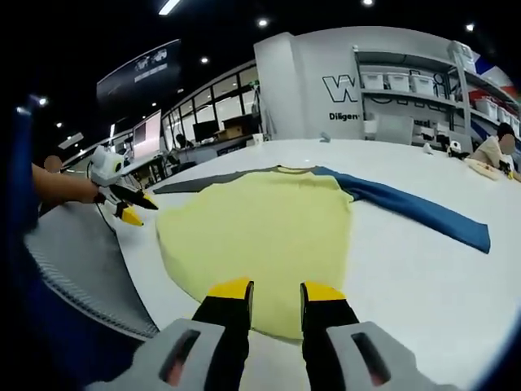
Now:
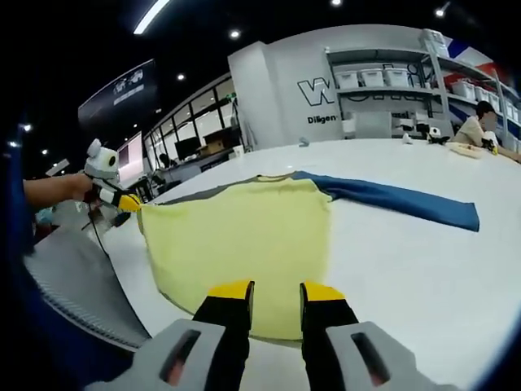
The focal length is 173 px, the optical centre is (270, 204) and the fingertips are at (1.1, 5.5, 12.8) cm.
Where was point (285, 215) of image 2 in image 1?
[305, 210]
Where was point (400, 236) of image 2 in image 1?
[417, 247]
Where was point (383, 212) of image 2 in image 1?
[403, 219]
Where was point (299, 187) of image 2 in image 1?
[321, 183]
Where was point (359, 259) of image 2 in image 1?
[377, 264]
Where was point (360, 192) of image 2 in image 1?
[381, 196]
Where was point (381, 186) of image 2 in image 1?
[402, 194]
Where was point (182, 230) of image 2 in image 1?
[196, 213]
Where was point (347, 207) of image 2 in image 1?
[368, 210]
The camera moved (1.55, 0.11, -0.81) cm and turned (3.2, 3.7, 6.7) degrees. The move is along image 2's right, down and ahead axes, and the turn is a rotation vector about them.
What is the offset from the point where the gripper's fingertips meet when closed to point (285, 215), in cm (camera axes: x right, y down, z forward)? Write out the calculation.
Same point in image 1: (305, 210)
Lens distortion: small
Without the rotation = (305, 210) rotated by (-3.2, -3.7, -6.7) degrees = (295, 216)
Shift in x = 295 − 285 = 10 px
Pixels from centre = 295 − 270 = 25 px
Depth = (focal length × move right − pixels from centre × move ahead) ÷ shift = (173 × 1.55 − 25 × (-0.81)) ÷ 10 = (268.15 − (-20.25)) ÷ 10 = 288.4 ÷ 10 = 28.8 cm
Right of the camera = (x − centre x) × depth ÷ focal length = (285 − 270) × 28.8 ÷ 173 = 2.5 cm
Down from the camera = (y − centre y) × depth ÷ focal length = (215 − 204) × 28.8 ÷ 173 = 1.8 cm
Offset = (right, down, depth) − fingertips = (2.5, 1.8, 28.8) − (1.1, 5.5, 12.8) = (1.4, -3.7, 16.0) cm
Between the fingers? no
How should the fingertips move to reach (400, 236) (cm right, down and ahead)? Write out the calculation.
Same point in image 1: (417, 247)
Lens distortion: too large to triangulate
Depth ≈ 17.2 cm
Right of the camera ≈ 16.7 cm
Down from the camera ≈ 4.1 cm
Offset = (right, down, depth) − fingertips = (16.7, 4.1, 17.2) − (1.1, 5.5, 12.8) = (15.6, -1.4, 4.4) cm
Between the fingers? no
